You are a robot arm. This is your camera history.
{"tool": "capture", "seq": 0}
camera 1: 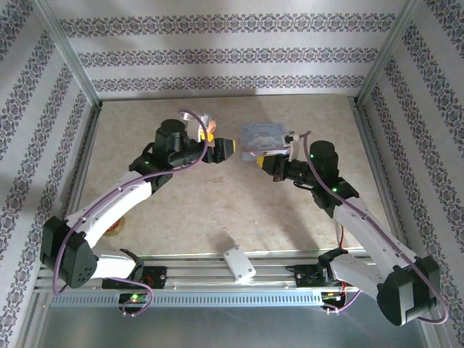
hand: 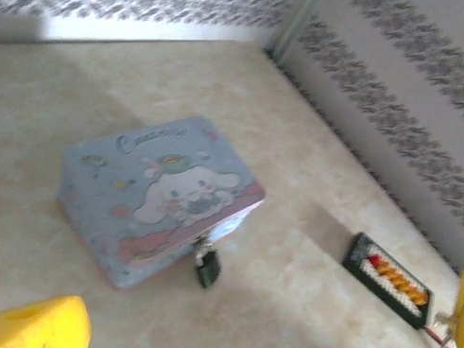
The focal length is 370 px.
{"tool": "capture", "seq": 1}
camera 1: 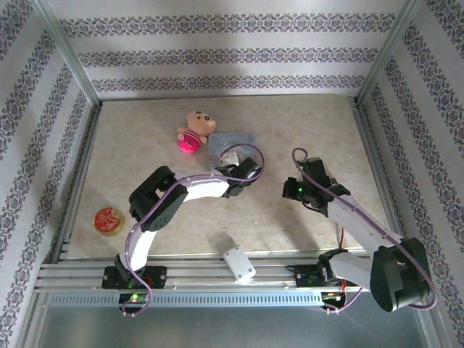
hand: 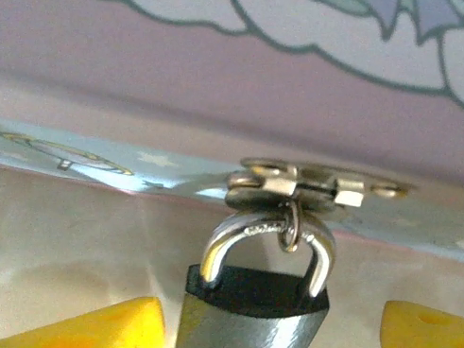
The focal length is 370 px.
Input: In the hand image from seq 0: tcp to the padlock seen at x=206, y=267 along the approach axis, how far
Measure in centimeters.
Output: 24
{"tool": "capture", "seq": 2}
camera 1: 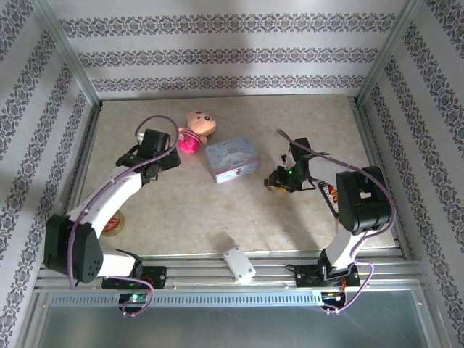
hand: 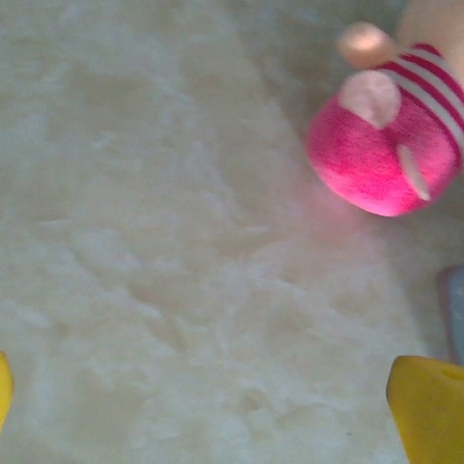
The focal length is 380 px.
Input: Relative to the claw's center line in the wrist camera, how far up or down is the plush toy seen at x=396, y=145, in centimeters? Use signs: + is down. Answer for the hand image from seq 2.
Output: -3
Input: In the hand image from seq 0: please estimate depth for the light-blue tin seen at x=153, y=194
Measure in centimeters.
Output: 35
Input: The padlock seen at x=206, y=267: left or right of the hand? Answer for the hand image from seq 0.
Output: left
